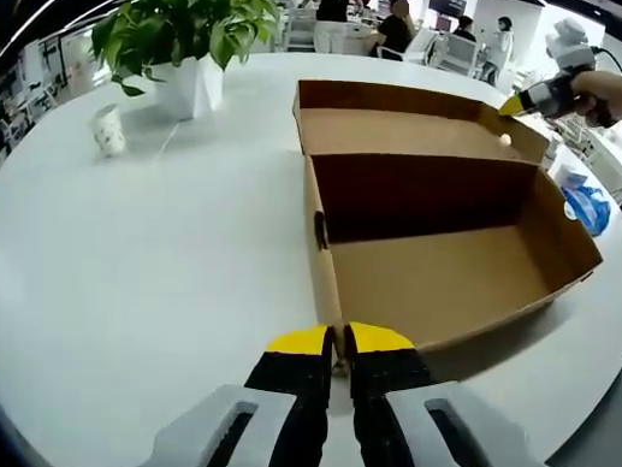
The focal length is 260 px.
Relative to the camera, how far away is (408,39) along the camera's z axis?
1.827 metres

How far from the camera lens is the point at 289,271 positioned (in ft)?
0.764

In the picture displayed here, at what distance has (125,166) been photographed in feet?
1.104

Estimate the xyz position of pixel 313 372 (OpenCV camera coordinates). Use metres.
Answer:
(0.000, 0.048, 0.077)

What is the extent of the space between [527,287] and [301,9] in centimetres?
325.7

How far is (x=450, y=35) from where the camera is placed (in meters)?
1.909

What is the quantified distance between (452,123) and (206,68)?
42.5cm

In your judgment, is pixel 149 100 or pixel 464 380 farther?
pixel 149 100

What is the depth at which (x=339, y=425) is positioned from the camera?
0.494ft

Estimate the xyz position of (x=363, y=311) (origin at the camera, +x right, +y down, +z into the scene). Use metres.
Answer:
(0.041, 0.063, 0.193)

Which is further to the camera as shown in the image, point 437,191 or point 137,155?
point 137,155

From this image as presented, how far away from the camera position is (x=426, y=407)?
55 mm

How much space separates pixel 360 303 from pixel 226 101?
494 millimetres

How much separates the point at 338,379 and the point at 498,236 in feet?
0.761

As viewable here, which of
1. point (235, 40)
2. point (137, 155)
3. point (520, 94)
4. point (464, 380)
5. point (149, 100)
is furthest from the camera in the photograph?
point (149, 100)

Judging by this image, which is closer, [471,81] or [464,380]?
[464,380]

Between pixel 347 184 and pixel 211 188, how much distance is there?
18.5cm

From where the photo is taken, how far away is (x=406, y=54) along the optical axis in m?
1.922

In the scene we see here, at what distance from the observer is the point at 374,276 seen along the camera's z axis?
8.33 inches

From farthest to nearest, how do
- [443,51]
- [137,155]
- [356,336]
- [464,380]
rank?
[443,51] > [137,155] > [464,380] > [356,336]

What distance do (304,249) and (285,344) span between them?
157 millimetres

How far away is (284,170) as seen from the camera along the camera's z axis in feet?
1.071

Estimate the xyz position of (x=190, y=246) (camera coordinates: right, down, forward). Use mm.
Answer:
(-128, 15, 247)
